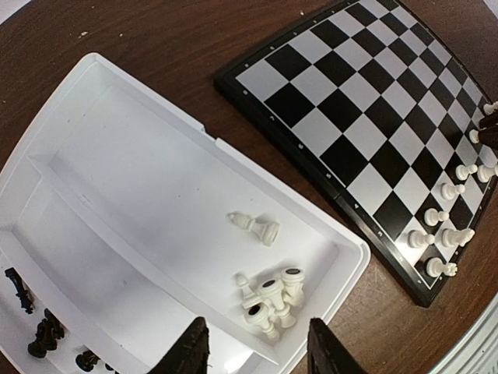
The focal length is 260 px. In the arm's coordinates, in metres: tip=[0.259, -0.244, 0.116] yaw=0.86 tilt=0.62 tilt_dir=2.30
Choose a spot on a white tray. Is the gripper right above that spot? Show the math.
White tray: at (118, 188)
Spot straight below the gripper: (247, 289)
Error right in the image ~ -0.106 m
Error up in the image ~ 0.075 m
Image right, in the arm's axes = (cos(yaw), sin(yaw)) = (cos(0.86), sin(0.86)) = (0.652, 0.758)
Image up, in the arm's axes = (-sin(yaw), cos(yaw)) = (-0.758, 0.652)
Move = error right * image right + error up * image up = -0.106 * (0.652, 0.758) + 0.075 * (-0.758, 0.652) = (-0.126, -0.031) m
New position = tip + move = (0.259, -0.244) + (-0.126, -0.031) = (0.133, -0.275) m
Distance to move = sqrt((-0.126)**2 + (-0.031)**2) = 0.130 m
Lined up (within 0.02 m)? 0.130 >= 0.02, so no
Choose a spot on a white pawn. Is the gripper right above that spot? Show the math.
White pawn: at (436, 268)
Spot straight below the gripper: (247, 289)
Error right in the image ~ 0.166 m
Error up in the image ~ 0.005 m
Image right, in the arm's axes = (cos(yaw), sin(yaw)) = (cos(0.86), sin(0.86)) = (0.652, 0.758)
Image up, in the arm's axes = (-sin(yaw), cos(yaw)) = (-0.758, 0.652)
Move = error right * image right + error up * image up = 0.166 * (0.652, 0.758) + 0.005 * (-0.758, 0.652) = (0.104, 0.129) m
New position = tip + move = (0.259, -0.244) + (0.104, 0.129) = (0.363, -0.115) m
Distance to move = sqrt(0.104**2 + 0.129**2) = 0.166 m
Lined up (within 0.02 m)? 0.166 >= 0.02, so no
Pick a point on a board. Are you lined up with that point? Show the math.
Board: at (356, 91)
Spot straight below the gripper: (247, 289)
Error right in the image ~ 0.097 m
Error up in the image ~ 0.166 m
Image right, in the arm's axes = (cos(yaw), sin(yaw)) = (cos(0.86), sin(0.86)) = (0.652, 0.758)
Image up, in the arm's axes = (-sin(yaw), cos(yaw)) = (-0.758, 0.652)
Move = error right * image right + error up * image up = 0.097 * (0.652, 0.758) + 0.166 * (-0.758, 0.652) = (-0.063, 0.182) m
New position = tip + move = (0.259, -0.244) + (-0.063, 0.182) = (0.196, -0.062) m
Distance to move = sqrt((-0.063)**2 + 0.182**2) = 0.193 m
Lined up (within 0.02 m)? 0.193 >= 0.02, so no
